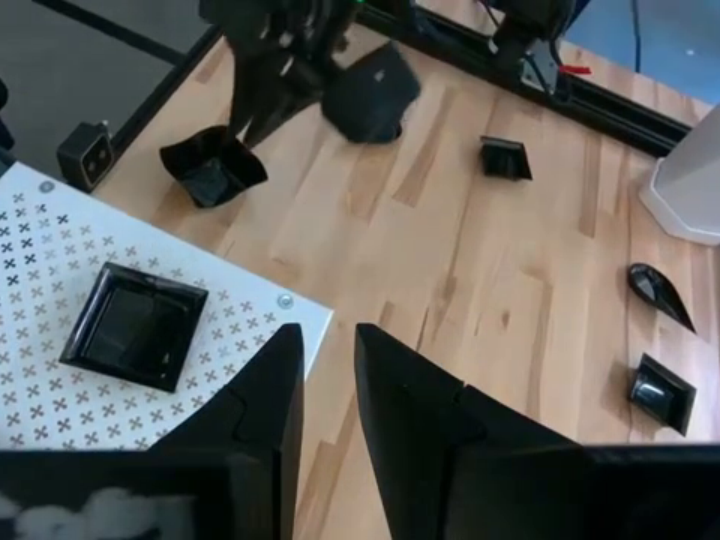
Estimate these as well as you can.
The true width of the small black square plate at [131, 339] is 0.06 meters.
